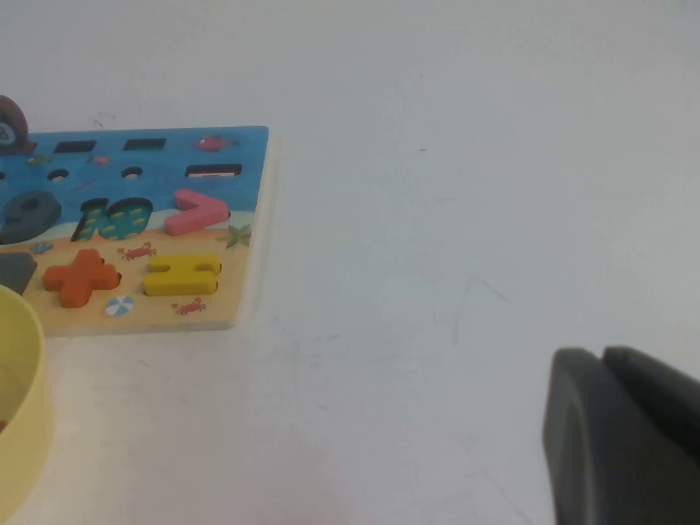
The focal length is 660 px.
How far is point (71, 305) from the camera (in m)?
0.320
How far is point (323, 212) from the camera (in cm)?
37.5
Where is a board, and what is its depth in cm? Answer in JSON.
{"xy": [242, 152], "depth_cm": 41.9}
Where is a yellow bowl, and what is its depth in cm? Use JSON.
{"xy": [18, 415], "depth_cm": 21.9}
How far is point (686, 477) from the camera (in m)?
0.074
